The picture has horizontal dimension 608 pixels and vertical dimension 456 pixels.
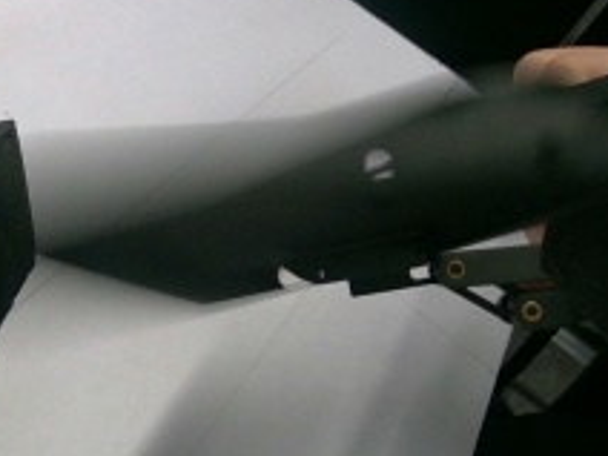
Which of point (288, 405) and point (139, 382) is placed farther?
point (288, 405)

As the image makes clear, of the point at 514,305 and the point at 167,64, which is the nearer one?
the point at 514,305

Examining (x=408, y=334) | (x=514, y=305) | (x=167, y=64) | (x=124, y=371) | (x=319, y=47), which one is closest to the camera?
(x=514, y=305)

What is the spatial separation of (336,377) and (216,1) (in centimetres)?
27.9

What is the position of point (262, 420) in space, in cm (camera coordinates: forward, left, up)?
(26.6, 1.8, -8.2)

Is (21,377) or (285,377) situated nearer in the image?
(21,377)

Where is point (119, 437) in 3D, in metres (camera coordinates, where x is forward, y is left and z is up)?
(0.234, 0.071, -0.080)

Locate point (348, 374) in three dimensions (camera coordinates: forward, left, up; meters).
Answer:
(0.301, -0.020, -0.069)

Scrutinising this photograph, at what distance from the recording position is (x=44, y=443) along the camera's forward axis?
0.723ft

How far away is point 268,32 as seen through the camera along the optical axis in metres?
0.44

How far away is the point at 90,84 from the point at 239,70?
10.3 cm

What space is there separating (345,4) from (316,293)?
293 mm

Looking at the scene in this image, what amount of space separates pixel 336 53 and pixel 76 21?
191mm

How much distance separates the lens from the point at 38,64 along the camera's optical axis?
32.5 centimetres

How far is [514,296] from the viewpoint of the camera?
0.18m

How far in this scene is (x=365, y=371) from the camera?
0.31 meters

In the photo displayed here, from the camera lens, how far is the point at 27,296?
24.9 centimetres

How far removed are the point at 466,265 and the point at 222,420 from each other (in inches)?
5.24

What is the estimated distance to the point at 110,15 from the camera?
0.38m

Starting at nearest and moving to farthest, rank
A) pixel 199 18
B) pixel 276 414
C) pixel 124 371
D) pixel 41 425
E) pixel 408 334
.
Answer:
pixel 41 425
pixel 124 371
pixel 276 414
pixel 408 334
pixel 199 18

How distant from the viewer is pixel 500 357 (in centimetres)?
35.8

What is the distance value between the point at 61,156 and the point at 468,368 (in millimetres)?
237

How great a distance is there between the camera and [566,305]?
173mm
